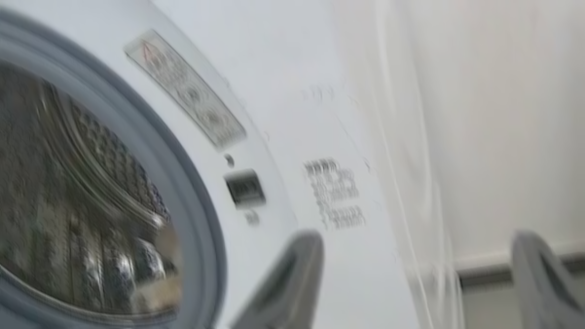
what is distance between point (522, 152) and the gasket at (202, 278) It comes to 0.610 m.
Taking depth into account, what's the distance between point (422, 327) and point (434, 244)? Estimated: 0.223 m.
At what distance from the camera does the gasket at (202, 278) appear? Depth: 0.390 m.
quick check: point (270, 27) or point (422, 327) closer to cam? Going with point (270, 27).
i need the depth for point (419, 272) That's 0.376 m.
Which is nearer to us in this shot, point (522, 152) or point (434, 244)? Point (434, 244) is nearer.
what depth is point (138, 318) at It's about 0.558 m away.
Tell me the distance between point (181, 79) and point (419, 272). They're about 0.224 m apart.
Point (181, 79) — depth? 0.337 m, roughly.
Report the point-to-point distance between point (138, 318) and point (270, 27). That's roughly 0.396 m.
